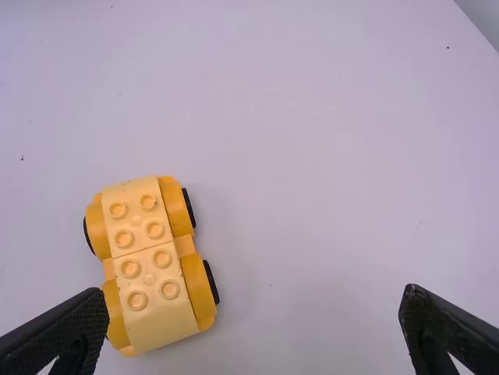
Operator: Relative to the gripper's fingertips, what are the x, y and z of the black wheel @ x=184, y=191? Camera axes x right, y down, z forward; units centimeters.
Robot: (-4.2, -3.5, 9.6)
